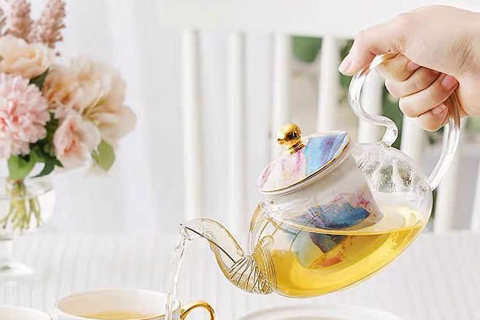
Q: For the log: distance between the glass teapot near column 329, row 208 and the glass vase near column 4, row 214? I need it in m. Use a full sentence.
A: The distance separating the glass teapot near column 329, row 208 and the glass vase near column 4, row 214 is roughly 0.653 meters.
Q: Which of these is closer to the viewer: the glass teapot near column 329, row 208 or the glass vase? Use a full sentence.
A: Of the glass teapot near column 329, row 208 and the glass vase, the one in front from the camera's view is the glass teapot.
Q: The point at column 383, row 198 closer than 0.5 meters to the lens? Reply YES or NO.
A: NO
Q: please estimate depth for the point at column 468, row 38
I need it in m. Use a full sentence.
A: From the lens, the point at column 468, row 38 is about 1.045 meters away.
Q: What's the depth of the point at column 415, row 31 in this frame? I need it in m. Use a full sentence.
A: Relative to the camera, the point at column 415, row 31 sits at a depth of 1.042 meters.
